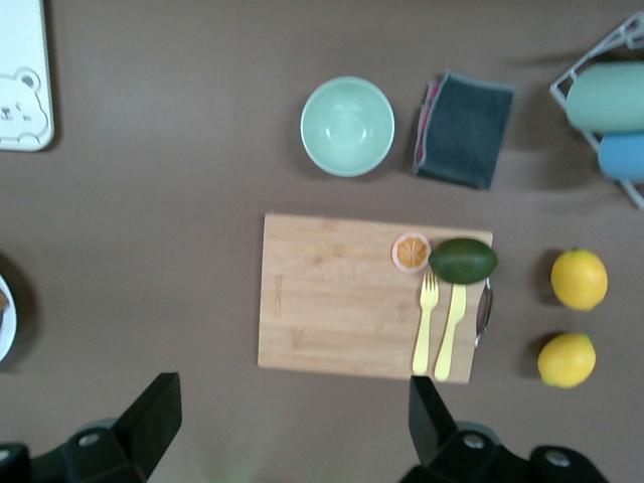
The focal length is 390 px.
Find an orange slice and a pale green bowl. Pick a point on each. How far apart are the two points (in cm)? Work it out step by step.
Orange slice: at (410, 252), depth ~ 55.7 cm
Pale green bowl: at (347, 128), depth ~ 53.2 cm
Gap in the image plane ~ 19.2 cm
Depth gap = 55.7 - 53.2 = 2.5 cm
Distance = sqrt(gap in the image plane**2 + depth gap**2) = sqrt(19.2**2 + 2.5**2) = 19.4 cm
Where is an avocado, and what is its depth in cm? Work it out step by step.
Pixel: (461, 261)
Opposite edges: (429, 261), (496, 261)
Apparent size = 496 - 429 = 67 px
Real size ~ 8.6 cm
Depth = focal length * real size / apparent size = 390 * 8.6 / 67 = 50.1 cm
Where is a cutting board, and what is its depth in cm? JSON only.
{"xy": [340, 311], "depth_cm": 58.1}
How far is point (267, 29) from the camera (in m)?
0.525
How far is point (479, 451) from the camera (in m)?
0.100
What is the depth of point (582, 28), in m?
0.515
